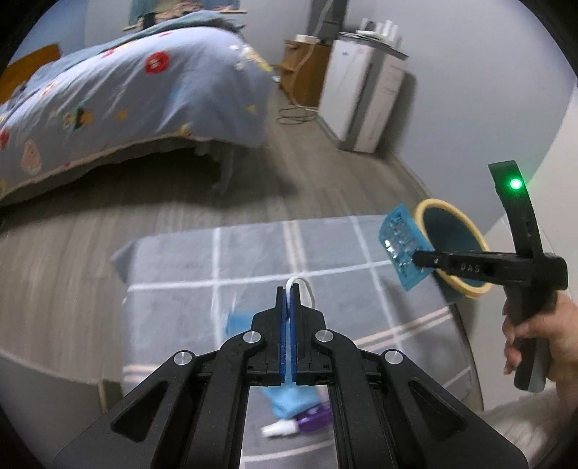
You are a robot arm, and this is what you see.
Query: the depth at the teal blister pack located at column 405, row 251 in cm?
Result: roughly 26.0 centimeters
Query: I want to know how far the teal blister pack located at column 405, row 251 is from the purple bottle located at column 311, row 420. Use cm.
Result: roughly 23.4 centimeters
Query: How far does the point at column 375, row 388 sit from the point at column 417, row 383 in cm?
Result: roughly 1.6 centimeters
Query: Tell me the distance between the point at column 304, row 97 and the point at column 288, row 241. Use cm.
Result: roughly 143.4 centimeters
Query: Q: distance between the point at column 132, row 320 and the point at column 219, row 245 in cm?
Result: roughly 17.8 centimeters
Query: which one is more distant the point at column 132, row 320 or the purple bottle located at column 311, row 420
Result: the point at column 132, row 320
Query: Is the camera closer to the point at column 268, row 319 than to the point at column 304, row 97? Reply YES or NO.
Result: YES
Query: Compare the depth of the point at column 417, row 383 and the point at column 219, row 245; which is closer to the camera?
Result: the point at column 417, row 383
